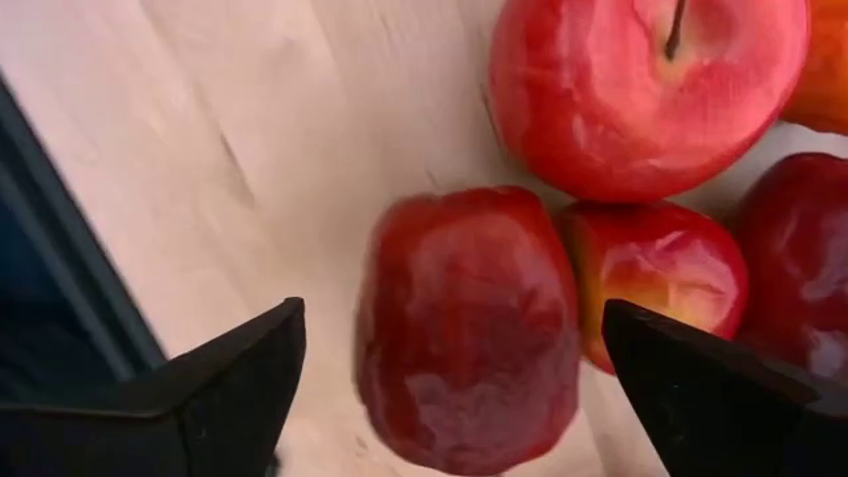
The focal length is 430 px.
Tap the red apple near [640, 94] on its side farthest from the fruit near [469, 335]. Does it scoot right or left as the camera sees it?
left

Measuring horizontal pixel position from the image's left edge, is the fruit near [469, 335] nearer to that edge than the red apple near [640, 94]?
yes

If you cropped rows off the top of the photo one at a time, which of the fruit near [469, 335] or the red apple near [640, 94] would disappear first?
the red apple

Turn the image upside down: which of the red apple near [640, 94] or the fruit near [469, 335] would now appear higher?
the fruit

